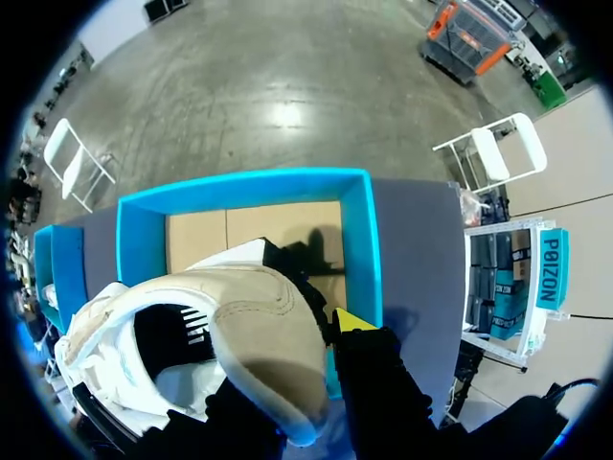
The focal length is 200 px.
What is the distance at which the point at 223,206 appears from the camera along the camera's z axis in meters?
0.319

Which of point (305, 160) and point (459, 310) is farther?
point (305, 160)

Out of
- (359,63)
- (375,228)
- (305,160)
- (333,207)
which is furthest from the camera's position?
(359,63)

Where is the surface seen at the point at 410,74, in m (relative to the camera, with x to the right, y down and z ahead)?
(0.942, -1.678, 1.435)

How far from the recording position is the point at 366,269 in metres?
0.256

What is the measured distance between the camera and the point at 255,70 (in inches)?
47.39

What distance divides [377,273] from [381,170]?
46.53 inches

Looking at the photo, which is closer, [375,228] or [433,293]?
[375,228]

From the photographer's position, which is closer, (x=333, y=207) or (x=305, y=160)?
(x=333, y=207)

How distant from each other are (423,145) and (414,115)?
304 mm

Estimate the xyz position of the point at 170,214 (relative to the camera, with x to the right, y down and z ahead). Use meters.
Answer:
(-0.294, -0.042, 0.315)

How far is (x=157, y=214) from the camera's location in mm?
295

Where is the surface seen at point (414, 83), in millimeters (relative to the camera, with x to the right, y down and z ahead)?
(939, -1510, 1420)

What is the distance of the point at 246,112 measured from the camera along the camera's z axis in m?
1.162

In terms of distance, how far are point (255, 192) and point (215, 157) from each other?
3.668 ft

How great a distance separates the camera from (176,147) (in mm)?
1078

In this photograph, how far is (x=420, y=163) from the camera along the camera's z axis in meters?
1.307

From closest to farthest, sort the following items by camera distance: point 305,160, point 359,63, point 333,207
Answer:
point 333,207
point 305,160
point 359,63

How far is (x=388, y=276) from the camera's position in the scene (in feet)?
1.246

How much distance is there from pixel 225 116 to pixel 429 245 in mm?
1464

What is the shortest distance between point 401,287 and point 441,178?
134.4 centimetres

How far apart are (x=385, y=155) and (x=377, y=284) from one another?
49.82 inches

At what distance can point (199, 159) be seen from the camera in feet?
3.597
